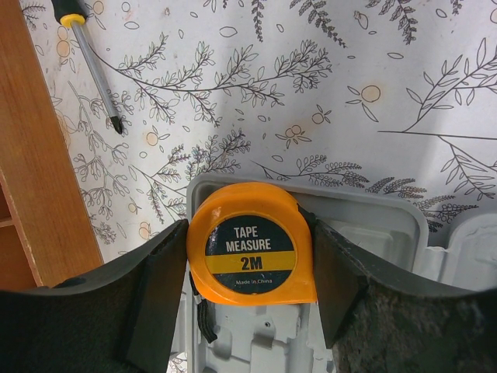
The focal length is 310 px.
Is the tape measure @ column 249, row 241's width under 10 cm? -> Yes
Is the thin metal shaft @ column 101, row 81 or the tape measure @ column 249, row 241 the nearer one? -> Going with the tape measure.
